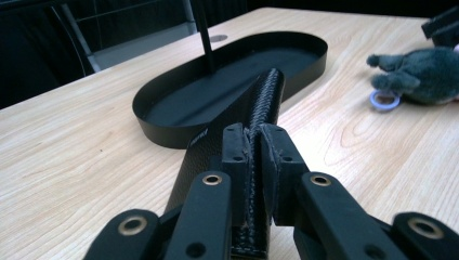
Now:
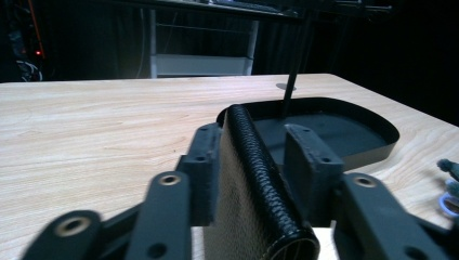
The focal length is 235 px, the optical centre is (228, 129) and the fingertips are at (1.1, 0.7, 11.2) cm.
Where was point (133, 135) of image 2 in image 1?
[55, 151]
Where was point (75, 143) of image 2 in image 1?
out of view
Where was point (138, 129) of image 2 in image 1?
[60, 142]
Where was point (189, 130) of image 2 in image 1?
[117, 122]
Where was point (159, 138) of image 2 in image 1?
[84, 142]
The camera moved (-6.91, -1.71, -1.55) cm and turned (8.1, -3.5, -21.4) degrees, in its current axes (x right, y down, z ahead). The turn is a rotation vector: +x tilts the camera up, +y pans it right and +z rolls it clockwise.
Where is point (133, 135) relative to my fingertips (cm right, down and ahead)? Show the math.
Same point in image 1: (55, 151)
Lens distortion: small
Without the rotation = (55, 151) rotated by (-8.1, 3.5, 21.4) degrees = (73, 122)
Disparity in x = 73 − 133 = -60 px
Pixels from centre = 73 − 228 = -155 px
Depth = (focal length × move right − pixels from centre × move ahead) / disparity = (235 × (-6.91) − (-155) × (-1.55)) / (-60) = (-1623.85 − 240.25) / (-60) = -1864.1 / (-60) = 31.1 cm
Right of the camera = (x − centre x) × depth / focal length = (133 − 228) × 31.1 / 235 = -12.6 cm
Down from the camera = (y − centre y) × depth / focal length = (135 − 129) × 31.1 / 235 = 0.8 cm
From the fingertips = (right, down, depth) − fingertips = (-12.6, 0.8, 31.1) − (1.1, 0.7, 11.2) = (-13.7, 0.1, 19.9) cm
Between the fingers? no
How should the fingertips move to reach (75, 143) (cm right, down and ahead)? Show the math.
Same point in image 1: out of view, so can't triangulate
Estimated depth ≈ 27.6 cm
Right of the camera ≈ -18.2 cm
Down from the camera ≈ 1.6 cm
From the fingertips = (right, down, depth) − fingertips = (-18.2, 1.6, 27.6) − (1.1, 0.7, 11.2) = (-19.3, 0.9, 16.4) cm
Between the fingers? no
